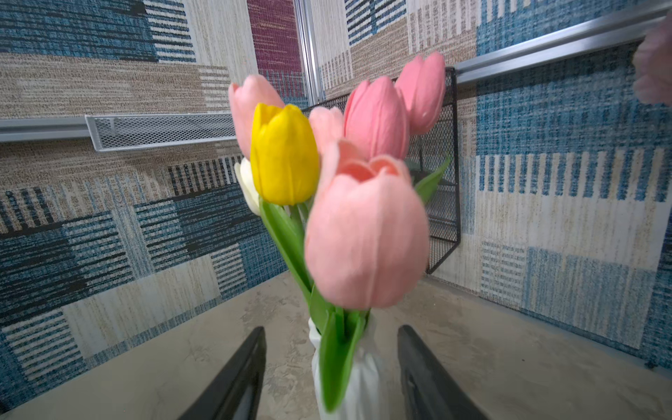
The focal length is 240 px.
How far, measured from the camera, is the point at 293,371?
362 mm

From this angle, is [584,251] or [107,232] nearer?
[584,251]

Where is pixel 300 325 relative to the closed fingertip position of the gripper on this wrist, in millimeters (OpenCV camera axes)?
(-62, 158, 354)

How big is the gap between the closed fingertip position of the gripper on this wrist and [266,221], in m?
0.075

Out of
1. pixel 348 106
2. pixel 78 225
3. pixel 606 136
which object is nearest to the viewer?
pixel 348 106

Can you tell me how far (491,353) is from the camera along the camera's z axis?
343 millimetres

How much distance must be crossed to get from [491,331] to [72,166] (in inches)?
30.22

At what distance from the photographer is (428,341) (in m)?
0.378

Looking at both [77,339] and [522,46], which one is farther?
[77,339]

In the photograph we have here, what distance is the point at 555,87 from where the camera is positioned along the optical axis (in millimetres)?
330

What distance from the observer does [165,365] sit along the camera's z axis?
0.407 m

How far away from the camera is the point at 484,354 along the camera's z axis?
344mm

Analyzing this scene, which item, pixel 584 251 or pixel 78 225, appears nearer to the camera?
pixel 584 251

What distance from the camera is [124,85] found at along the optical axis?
0.451 metres

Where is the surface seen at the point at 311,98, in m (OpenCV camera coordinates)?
(-0.061, -0.302, 0.699)

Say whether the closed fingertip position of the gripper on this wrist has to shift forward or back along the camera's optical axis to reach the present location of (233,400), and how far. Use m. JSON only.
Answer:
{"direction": "back", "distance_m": 0.030}

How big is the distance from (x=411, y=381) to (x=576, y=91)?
433mm

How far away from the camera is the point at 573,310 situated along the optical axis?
373 millimetres

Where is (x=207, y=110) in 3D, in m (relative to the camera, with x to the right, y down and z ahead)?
(-0.288, -0.210, 0.544)

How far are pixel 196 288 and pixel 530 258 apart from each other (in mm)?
697

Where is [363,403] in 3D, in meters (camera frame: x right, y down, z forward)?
(0.023, 0.133, 0.172)

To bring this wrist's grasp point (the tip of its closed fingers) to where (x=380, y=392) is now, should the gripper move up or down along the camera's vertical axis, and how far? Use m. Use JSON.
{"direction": "down", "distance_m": 0.079}

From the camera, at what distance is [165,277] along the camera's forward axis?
0.532 metres

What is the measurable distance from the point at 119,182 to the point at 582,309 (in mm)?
836

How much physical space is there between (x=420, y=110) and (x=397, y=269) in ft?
0.361

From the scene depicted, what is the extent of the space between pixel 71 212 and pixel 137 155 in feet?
0.465

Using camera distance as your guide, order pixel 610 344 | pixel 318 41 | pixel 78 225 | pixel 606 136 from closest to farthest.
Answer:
1. pixel 606 136
2. pixel 610 344
3. pixel 78 225
4. pixel 318 41
